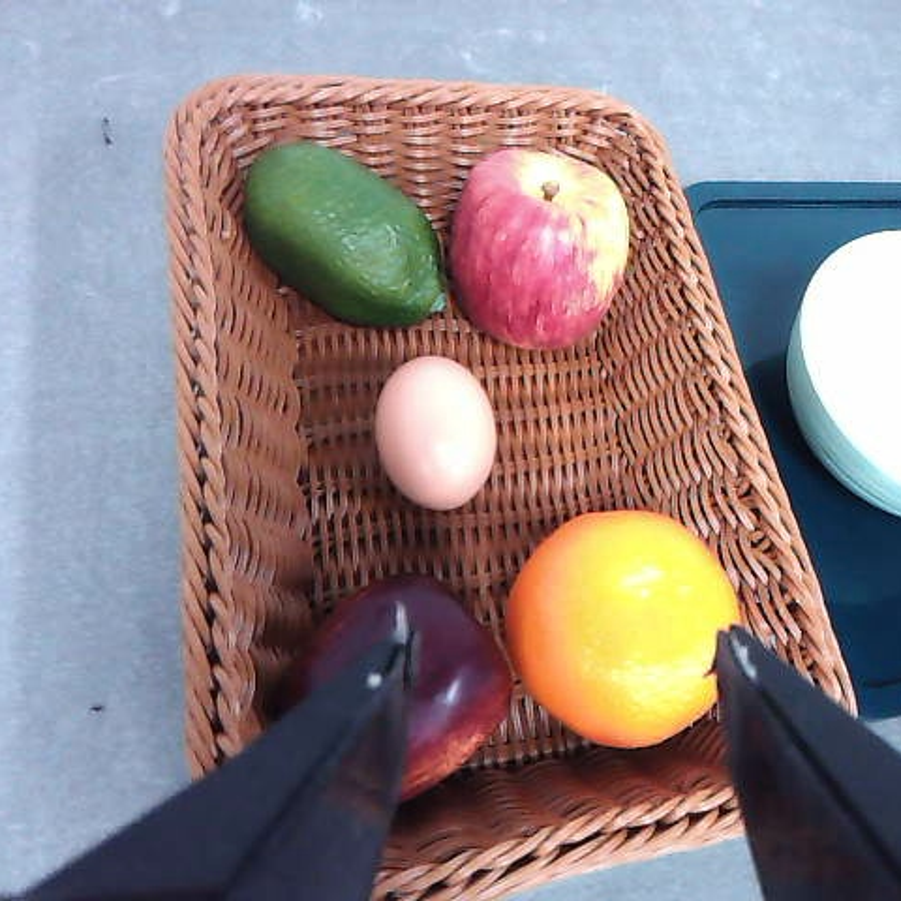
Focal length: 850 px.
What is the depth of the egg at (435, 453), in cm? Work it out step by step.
True span: about 5.6 cm
Opposite edges: (435, 357), (435, 509)
Apparent span = 509 - 357 = 152 px
Depth = focal length * true span / apparent span = 850 * 5.6 / 152 = 31.3 cm
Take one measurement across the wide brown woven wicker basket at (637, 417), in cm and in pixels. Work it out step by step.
True span: about 19.6 cm
Opposite edges: (178, 429), (740, 371)
Apparent span = sqrt((740 - 178)^2 + (429 - 371)^2) = 565 px
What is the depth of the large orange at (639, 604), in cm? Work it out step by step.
True span: about 7.3 cm
Opposite edges: (556, 716), (692, 535)
Apparent span = sqrt((692 - 556)^2 + (716 - 535)^2) = 226 px
Depth = focal length * true span / apparent span = 850 * 7.3 / 226 = 27.5 cm
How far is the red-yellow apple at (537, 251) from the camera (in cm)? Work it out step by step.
True span: about 7.5 cm
Opposite edges: (519, 344), (556, 156)
Apparent span = sqrt((556 - 519)^2 + (344 - 156)^2) = 192 px
Depth = focal length * true span / apparent span = 850 * 7.5 / 192 = 33.2 cm
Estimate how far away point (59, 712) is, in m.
0.280
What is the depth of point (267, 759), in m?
0.089
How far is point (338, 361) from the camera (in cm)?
34.6
